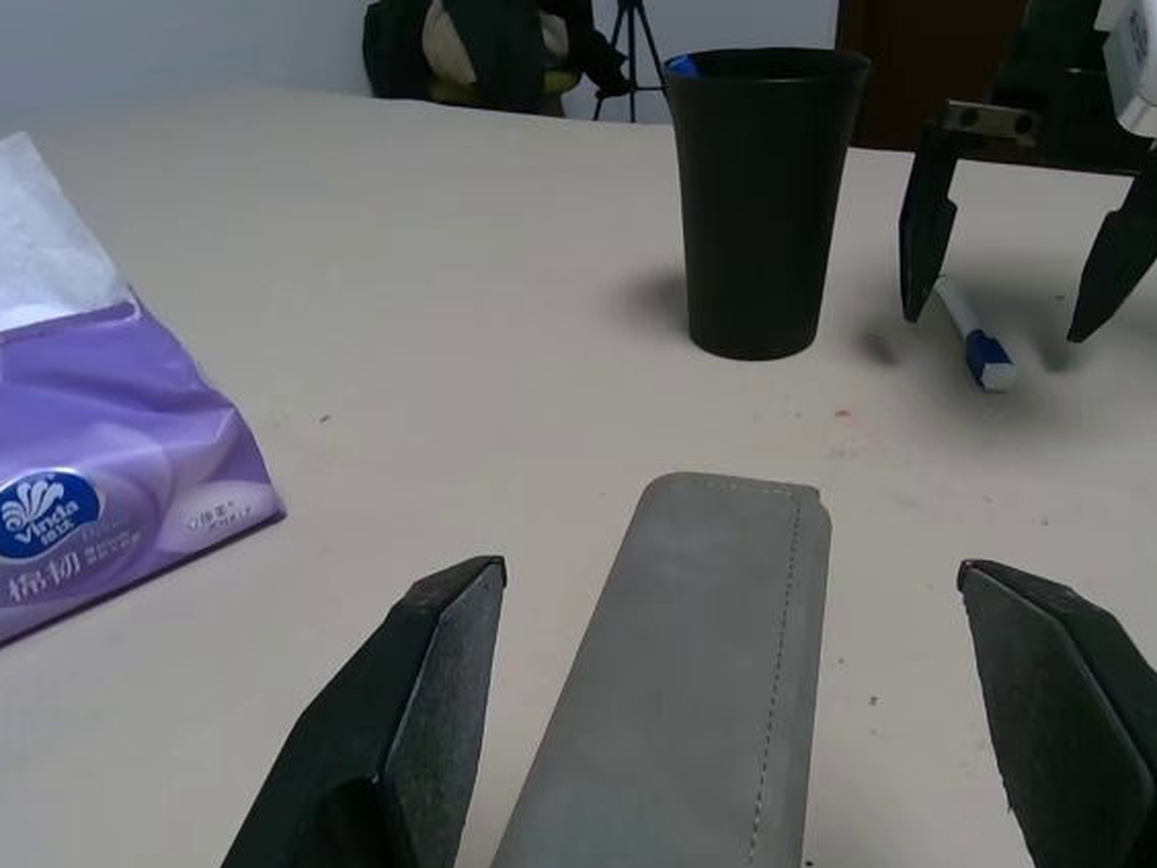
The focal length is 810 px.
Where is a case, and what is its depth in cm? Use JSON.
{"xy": [686, 698], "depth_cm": 18.4}
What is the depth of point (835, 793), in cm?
19.1
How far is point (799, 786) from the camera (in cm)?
16.9
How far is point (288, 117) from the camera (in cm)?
85.4
